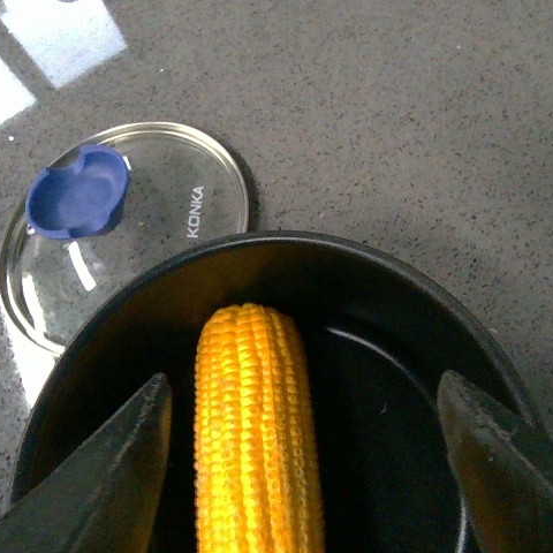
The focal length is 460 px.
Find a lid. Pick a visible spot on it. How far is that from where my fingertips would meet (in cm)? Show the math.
Where the fingertips would meet: at (298, 385), depth ≈ 10.0 cm
Lid: at (97, 219), depth ≈ 22.9 cm
Forward = object depth − fingertip depth = 22.9 − 10.0 = 12.9 cm
Right of the fingertips ≈ -9.0 cm
Down from the fingertips ≈ -5.4 cm
Distance = √(forward² + right² + down²) = √(12.9² + (-9.0)² + (-5.4)²) = 16.6 cm
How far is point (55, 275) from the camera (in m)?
0.28
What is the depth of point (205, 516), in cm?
16.6
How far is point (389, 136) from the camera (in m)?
0.29
